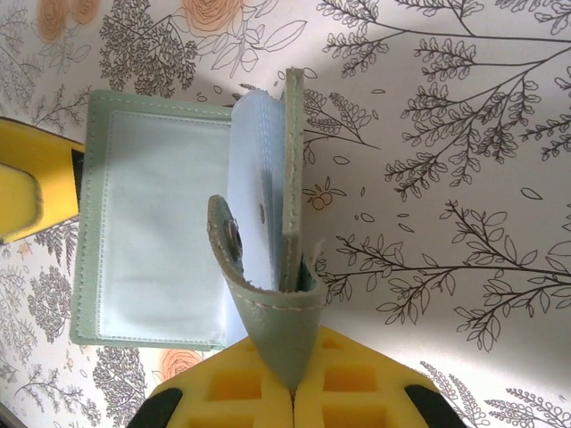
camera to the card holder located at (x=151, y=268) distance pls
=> about 14.7 cm
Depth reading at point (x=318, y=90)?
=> about 13.4 cm
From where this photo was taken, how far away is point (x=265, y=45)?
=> about 14.6 cm
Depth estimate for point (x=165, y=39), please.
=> about 17.7 cm
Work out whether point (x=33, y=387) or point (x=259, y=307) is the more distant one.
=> point (x=33, y=387)
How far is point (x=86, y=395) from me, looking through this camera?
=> about 23.5 cm
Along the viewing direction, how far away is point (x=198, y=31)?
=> about 16.5 cm
